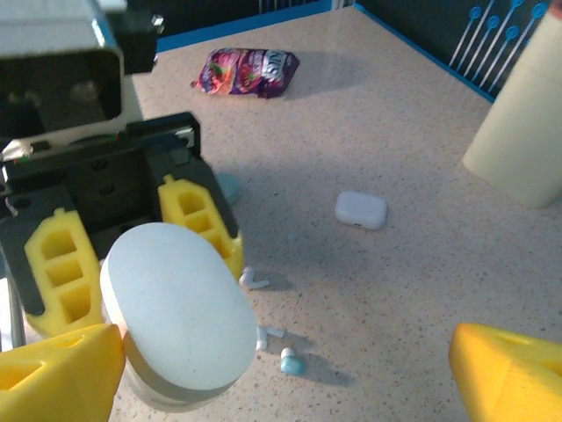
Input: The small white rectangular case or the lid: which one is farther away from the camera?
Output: The small white rectangular case
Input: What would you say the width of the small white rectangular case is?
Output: Around 4 cm
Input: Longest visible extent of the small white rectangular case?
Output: Around 6 cm
